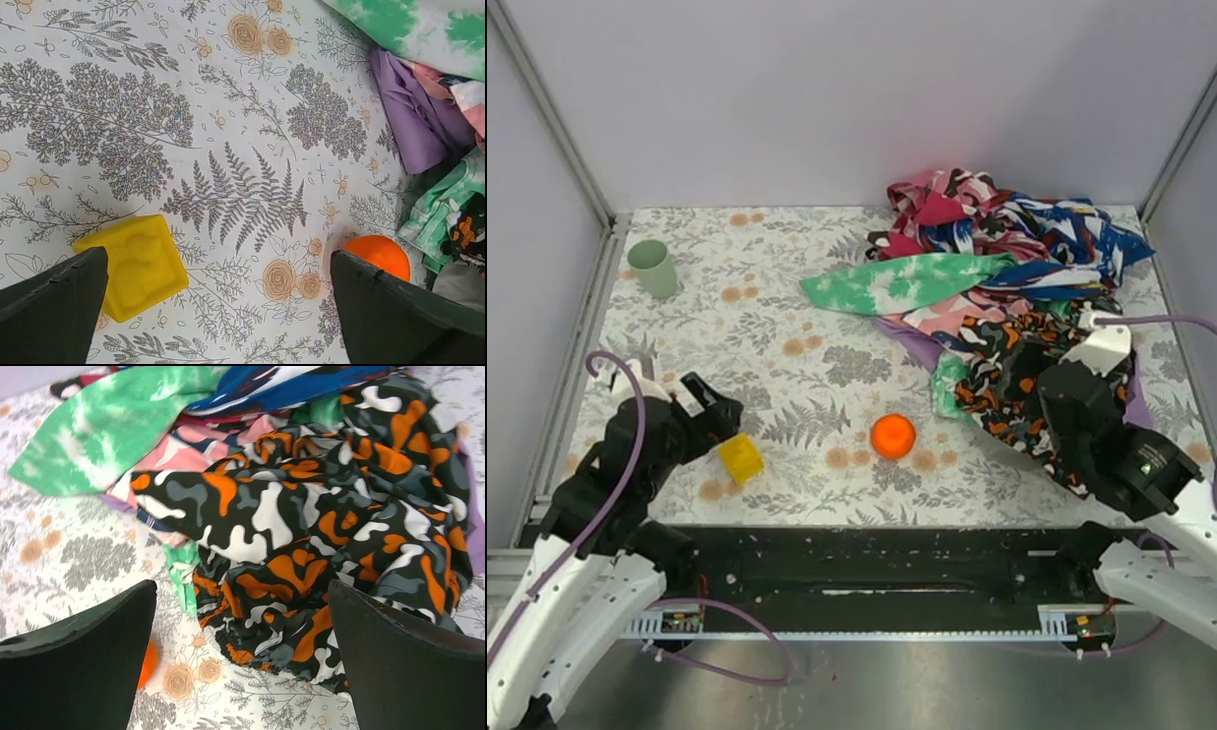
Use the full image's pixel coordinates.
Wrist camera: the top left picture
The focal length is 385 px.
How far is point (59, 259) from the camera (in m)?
0.270
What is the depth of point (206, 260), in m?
0.330
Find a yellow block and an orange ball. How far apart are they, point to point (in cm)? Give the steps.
Yellow block: at (134, 262), depth ≈ 24.5 cm
Orange ball: at (379, 255), depth ≈ 36.9 cm
Offset across the image ≈ 20.8 cm
Depth offset = 36.9 - 24.5 = 12.4 cm
Total distance = √(offset across the image² + depth offset²) = √(20.8² + 12.4²) = 24.2 cm
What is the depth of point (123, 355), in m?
0.289
